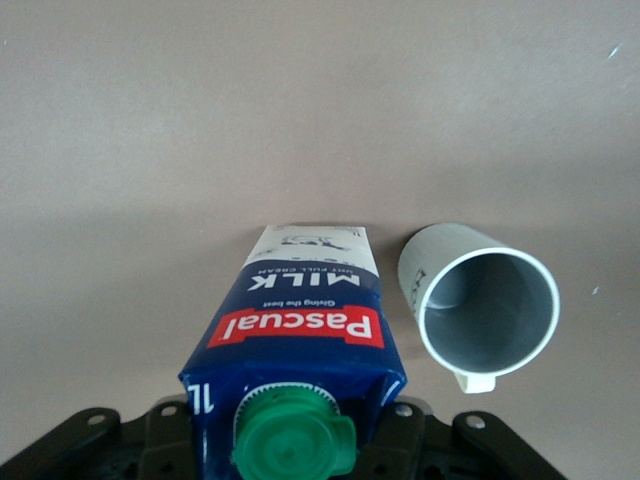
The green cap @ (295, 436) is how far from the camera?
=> 0.102 m
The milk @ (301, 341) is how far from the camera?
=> 0.118 m
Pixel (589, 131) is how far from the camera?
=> 0.294 m
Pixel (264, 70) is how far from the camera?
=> 0.289 m
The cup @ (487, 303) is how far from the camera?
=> 0.303 m
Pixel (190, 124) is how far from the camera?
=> 0.299 m
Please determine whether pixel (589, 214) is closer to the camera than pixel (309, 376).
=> no
